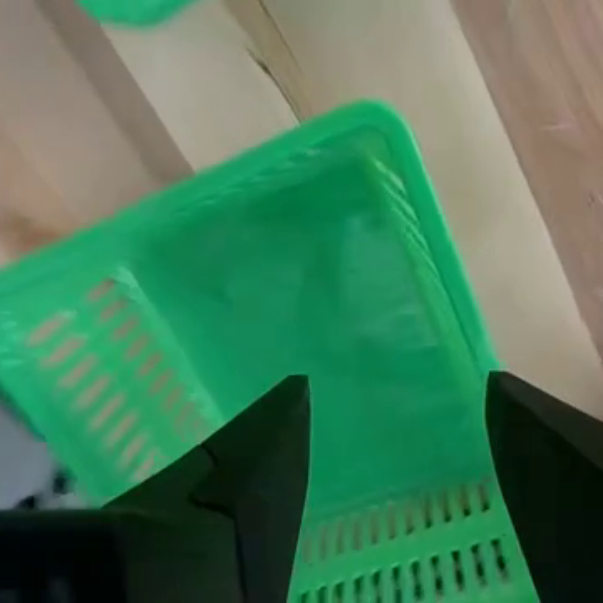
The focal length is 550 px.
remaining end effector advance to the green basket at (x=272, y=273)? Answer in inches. Approx. 3.1 in.
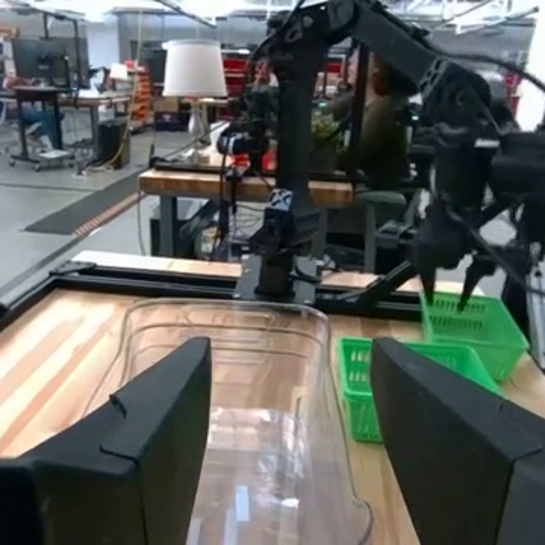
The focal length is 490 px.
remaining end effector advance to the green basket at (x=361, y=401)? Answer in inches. Approx. 12.8 in.
